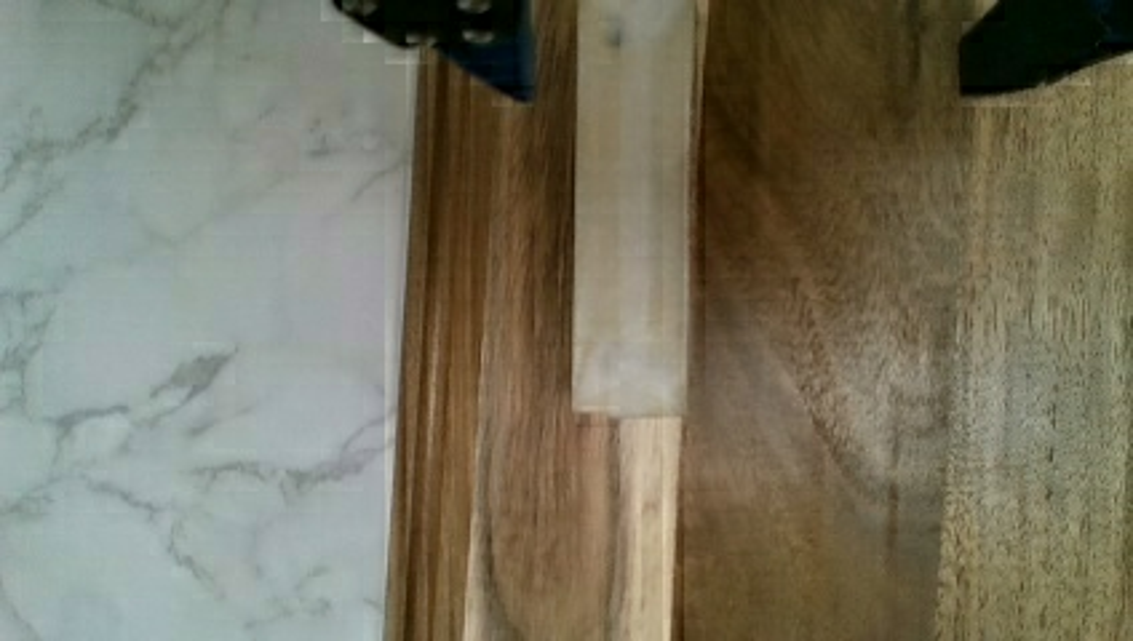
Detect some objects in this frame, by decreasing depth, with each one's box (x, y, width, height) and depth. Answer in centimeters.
- brown wooden cutting board: [387, 0, 746, 641]; 23.3 cm
- light wooden block: [572, 0, 125, 417]; 22.1 cm

